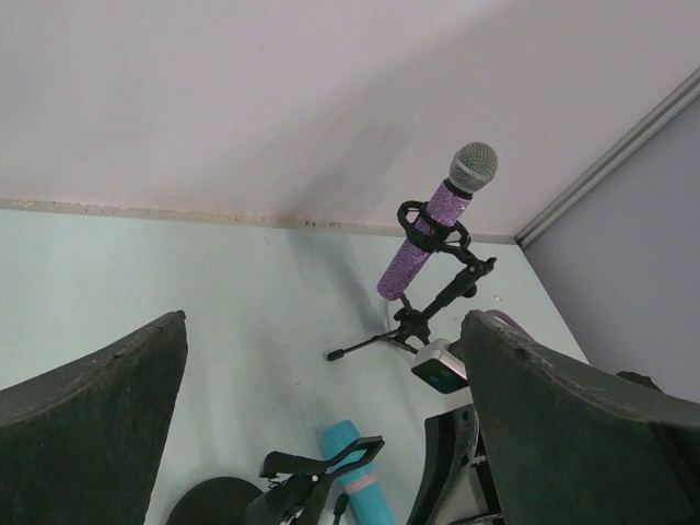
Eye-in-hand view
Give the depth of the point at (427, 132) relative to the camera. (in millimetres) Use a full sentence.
The point at (427, 132) lies at roughly 689 millimetres from the camera.
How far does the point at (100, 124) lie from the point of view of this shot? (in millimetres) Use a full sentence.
The picture puts the point at (100, 124) at a depth of 507 millimetres.
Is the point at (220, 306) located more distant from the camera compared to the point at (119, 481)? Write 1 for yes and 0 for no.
1
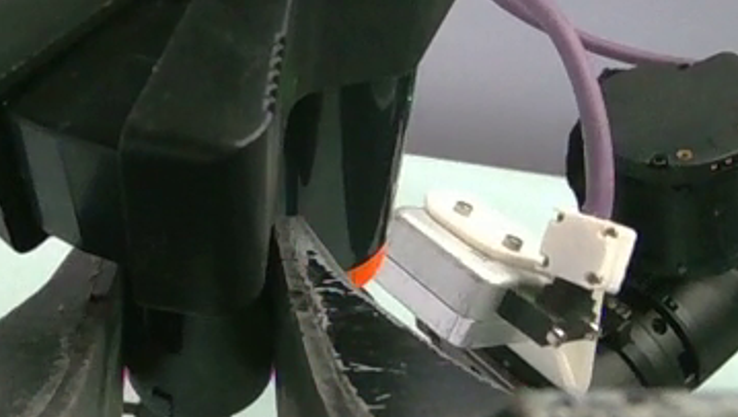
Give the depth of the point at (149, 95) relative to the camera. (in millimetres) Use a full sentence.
The point at (149, 95) lies at roughly 84 millimetres from the camera.
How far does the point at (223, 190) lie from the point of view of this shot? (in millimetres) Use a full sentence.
The picture puts the point at (223, 190) at a depth of 83 millimetres.
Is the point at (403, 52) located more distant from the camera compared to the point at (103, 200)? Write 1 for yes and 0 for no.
1
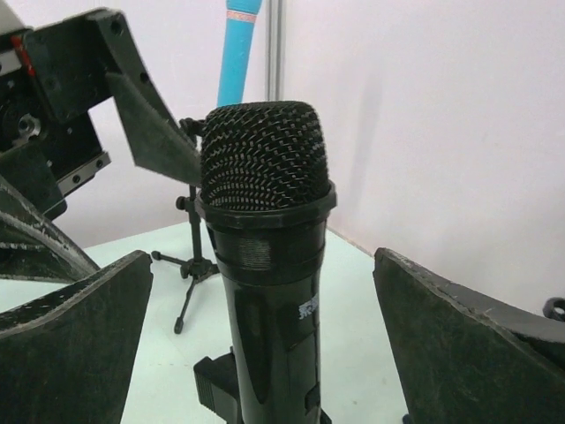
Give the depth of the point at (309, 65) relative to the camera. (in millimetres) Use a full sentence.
The point at (309, 65) lies at roughly 787 millimetres from the camera.
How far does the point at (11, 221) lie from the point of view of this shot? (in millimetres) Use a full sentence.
The picture puts the point at (11, 221) at a depth of 163 millimetres.
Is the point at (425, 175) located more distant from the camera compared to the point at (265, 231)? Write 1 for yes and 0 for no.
1
